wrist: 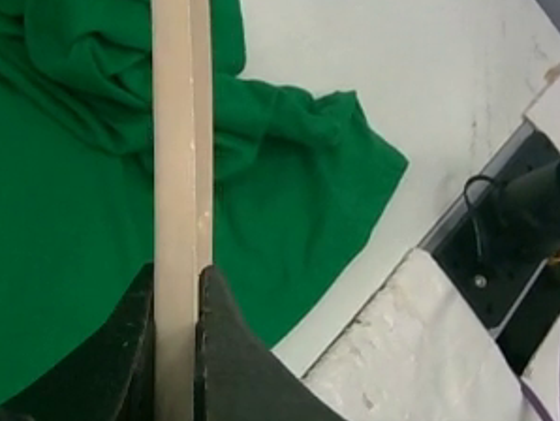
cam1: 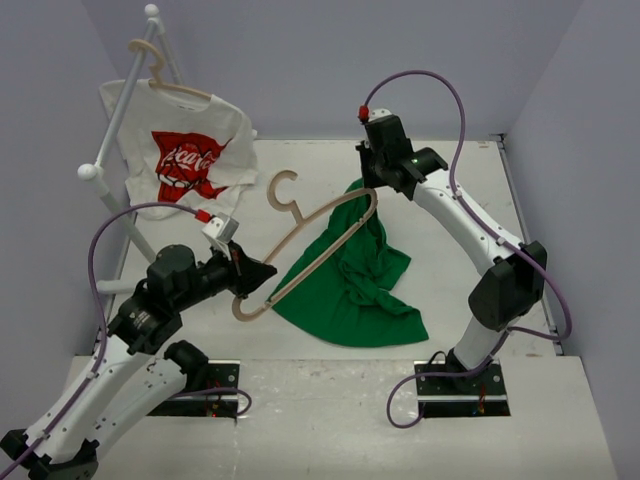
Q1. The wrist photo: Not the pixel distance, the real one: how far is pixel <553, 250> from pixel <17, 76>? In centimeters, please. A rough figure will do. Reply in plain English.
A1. Just about 41 centimetres.

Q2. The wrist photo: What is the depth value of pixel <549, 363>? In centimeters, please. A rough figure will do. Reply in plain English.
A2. Looks like 58 centimetres.

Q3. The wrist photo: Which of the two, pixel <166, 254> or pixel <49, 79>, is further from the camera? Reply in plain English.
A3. My answer is pixel <49, 79>.

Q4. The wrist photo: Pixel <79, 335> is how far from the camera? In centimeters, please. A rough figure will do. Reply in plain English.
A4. The depth is 38 centimetres.

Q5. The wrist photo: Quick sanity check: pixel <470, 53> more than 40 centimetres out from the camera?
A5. yes

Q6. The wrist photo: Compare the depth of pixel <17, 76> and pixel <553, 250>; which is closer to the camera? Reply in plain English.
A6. Pixel <17, 76>.

